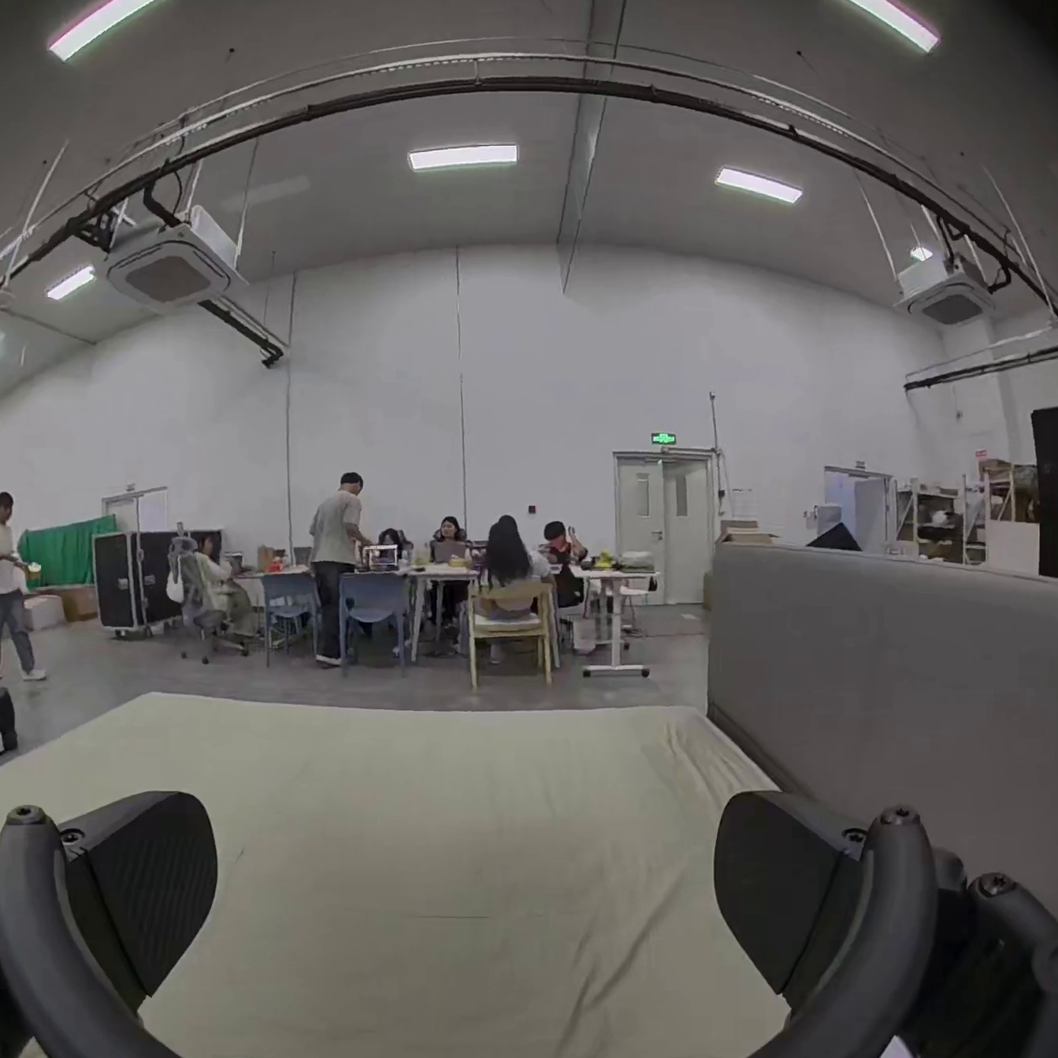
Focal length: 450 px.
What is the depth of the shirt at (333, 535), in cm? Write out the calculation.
True size ≈ 61.4 cm
Edge pixels: (331, 562), (337, 492)
Size in the image = √((337 − 331)² + (562 − 492)²) = 70 px
Distance = focal length × true size / size in the image = 450 × 61.4 / 70 = 394.7 cm
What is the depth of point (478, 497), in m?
5.979
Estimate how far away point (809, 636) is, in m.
0.724
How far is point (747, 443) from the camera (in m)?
5.571
